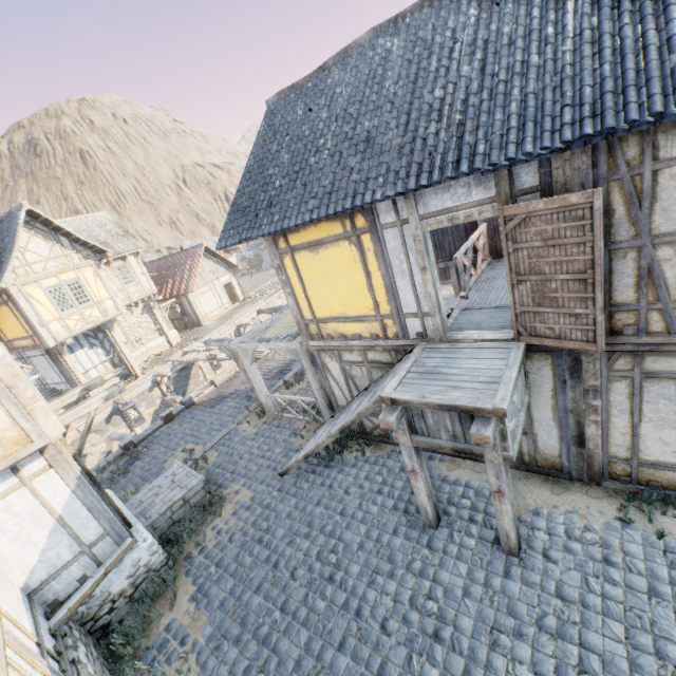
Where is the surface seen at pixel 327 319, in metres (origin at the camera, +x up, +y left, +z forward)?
(0.43, 0.23, 7.89)

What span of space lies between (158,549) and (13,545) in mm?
2474

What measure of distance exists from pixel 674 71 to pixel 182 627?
10483 mm

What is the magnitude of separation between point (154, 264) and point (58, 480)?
2862 centimetres

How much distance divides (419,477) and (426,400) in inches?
69.6

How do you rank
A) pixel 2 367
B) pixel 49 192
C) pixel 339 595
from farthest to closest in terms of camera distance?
1. pixel 49 192
2. pixel 339 595
3. pixel 2 367

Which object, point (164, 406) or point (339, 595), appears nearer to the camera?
point (339, 595)

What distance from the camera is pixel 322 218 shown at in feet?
19.6

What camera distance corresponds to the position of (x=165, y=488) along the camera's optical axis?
8867 millimetres

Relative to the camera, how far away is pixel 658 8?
12.1 feet

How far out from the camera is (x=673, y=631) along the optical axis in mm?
4273

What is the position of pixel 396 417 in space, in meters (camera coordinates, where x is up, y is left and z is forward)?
(-1.23, -0.91, 5.22)

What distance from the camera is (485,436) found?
4.31m

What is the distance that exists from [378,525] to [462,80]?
26.0 ft

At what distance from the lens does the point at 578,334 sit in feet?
16.0

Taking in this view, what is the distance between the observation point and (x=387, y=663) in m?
4.86

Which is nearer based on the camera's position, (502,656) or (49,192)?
(502,656)

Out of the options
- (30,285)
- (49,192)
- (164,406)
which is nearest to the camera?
(30,285)

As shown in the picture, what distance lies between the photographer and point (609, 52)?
150 inches

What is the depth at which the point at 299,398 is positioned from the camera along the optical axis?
34.6 ft

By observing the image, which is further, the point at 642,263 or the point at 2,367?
the point at 2,367

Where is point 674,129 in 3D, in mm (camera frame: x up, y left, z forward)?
(2288, -3690, 3707)

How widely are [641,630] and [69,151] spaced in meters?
107
